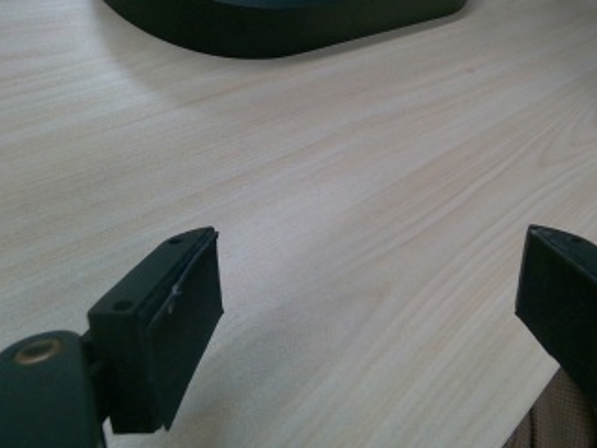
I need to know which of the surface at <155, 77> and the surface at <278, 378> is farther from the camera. The surface at <155, 77>.
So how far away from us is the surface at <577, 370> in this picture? 72 millimetres.
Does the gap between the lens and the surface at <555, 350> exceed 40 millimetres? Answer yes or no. Yes.
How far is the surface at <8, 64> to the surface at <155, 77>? 58 millimetres.
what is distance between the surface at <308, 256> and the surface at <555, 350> 99 millimetres.
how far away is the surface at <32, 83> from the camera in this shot 179 millimetres.
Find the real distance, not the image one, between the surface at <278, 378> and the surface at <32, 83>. 159 millimetres.
